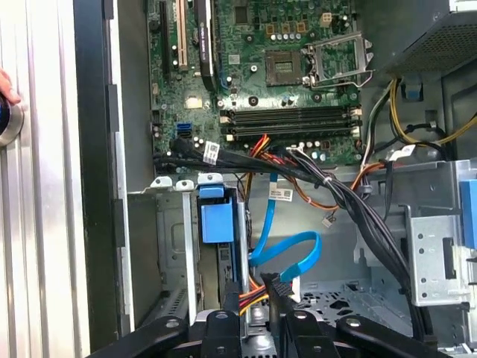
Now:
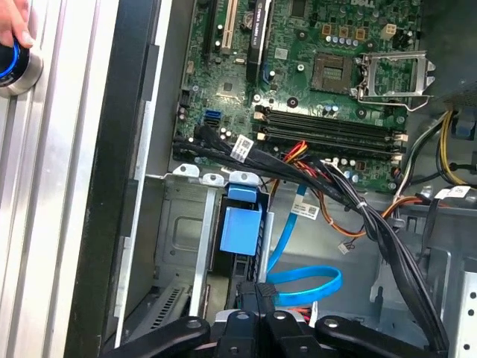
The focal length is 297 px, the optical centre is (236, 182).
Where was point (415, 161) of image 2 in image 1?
[374, 130]
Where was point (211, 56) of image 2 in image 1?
[171, 75]
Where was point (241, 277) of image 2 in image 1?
[226, 261]
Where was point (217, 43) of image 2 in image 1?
[174, 62]
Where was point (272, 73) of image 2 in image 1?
[229, 79]
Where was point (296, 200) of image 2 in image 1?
[271, 187]
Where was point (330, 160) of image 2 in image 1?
[296, 146]
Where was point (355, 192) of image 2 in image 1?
[319, 170]
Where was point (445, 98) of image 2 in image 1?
[385, 69]
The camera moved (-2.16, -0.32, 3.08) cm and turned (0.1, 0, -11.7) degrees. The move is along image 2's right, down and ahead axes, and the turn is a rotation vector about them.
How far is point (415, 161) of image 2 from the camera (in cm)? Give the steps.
Same point in image 1: (374, 130)
Lens distortion: small
Without the rotation = (374, 130) rotated by (-0.1, 0, 11.7) degrees = (382, 160)
Parallax in x = 382 - 415 = -33 px
Pixels from centre = 382 - 236 = 146 px
Depth = (focal length * move right - pixels from centre * move ahead) / parallax = (297 * (-2.16) - 146 * 3.08) / (-33) = (-641.52 - 449.68) / (-33) = -1091.2 / (-33) = 33.1 cm
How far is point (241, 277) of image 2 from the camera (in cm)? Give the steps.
Same point in image 1: (226, 261)
Lens distortion: small
Without the rotation = (226, 261) rotated by (-0.1, 0, 11.7) degrees = (210, 258)
Parallax in x = 210 - 241 = -31 px
Pixels from centre = 210 - 236 = -26 px
Depth = (focal length * move right - pixels from centre * move ahead) / parallax = (297 * (-2.16) - (-26) * 3.08) / (-31) = (-641.52 - (-80.08)) / (-31) = -561.44 / (-31) = 18.1 cm
